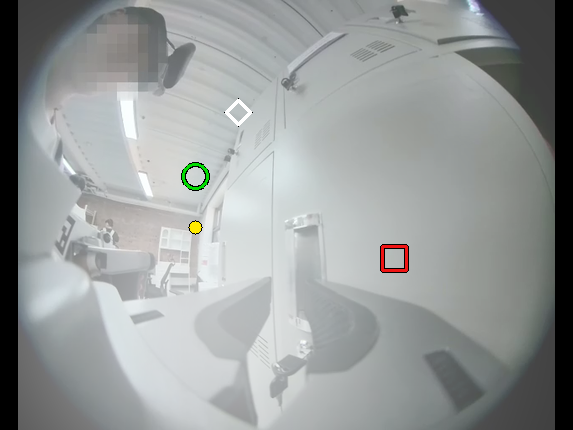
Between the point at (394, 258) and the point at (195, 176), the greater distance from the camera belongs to the point at (195, 176).
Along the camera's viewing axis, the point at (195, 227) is 3654 mm out.
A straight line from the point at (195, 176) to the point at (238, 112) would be 1882 mm long.
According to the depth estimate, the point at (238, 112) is 1317 mm from the camera.
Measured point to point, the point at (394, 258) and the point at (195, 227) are 4780 mm apart.
